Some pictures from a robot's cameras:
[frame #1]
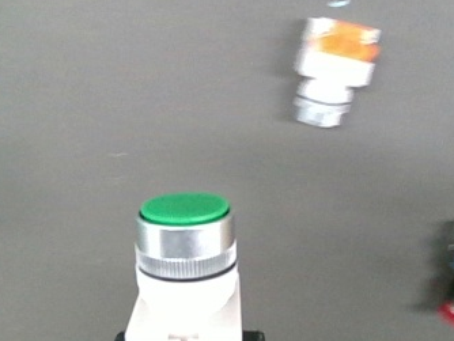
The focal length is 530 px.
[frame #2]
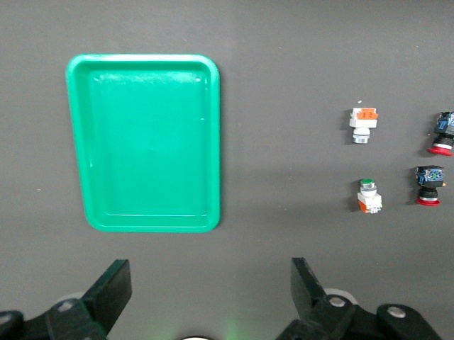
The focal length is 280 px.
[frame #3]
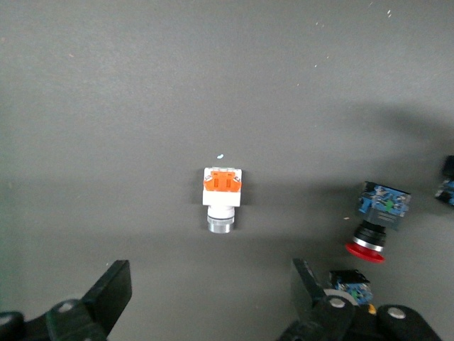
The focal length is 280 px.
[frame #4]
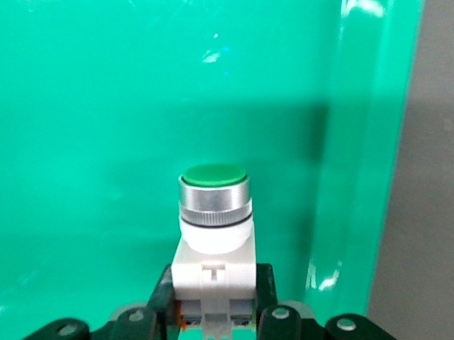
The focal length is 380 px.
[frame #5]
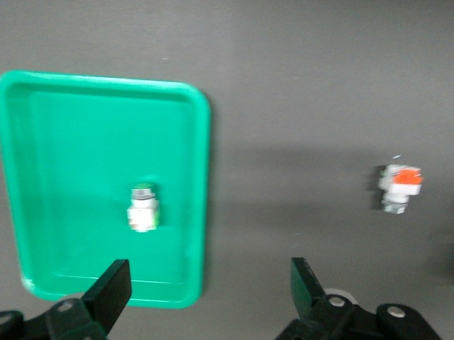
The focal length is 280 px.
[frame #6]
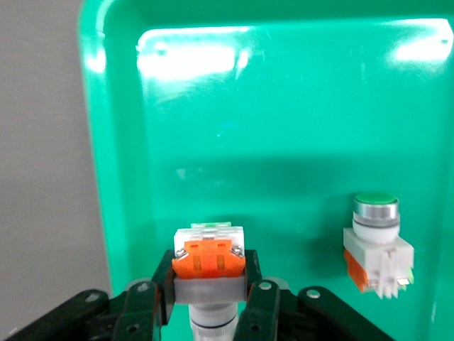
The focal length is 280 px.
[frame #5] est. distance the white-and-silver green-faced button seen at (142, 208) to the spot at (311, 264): 11in.
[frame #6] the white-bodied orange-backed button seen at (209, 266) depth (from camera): 6in.
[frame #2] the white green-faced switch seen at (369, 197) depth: 21in.
